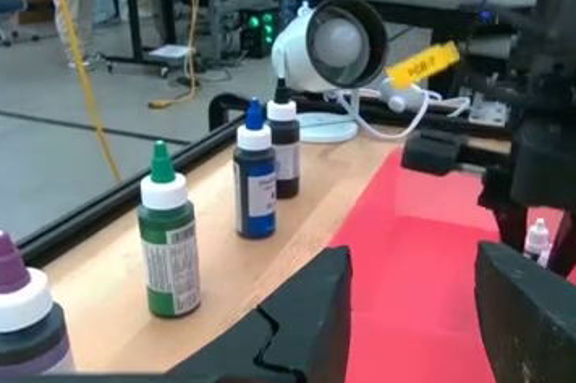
how far till the fingertips are even with the green-capped bottle
Roughly is fine. 0.19 m or so.
left or right of the jaws: the green-capped bottle Easy: left.
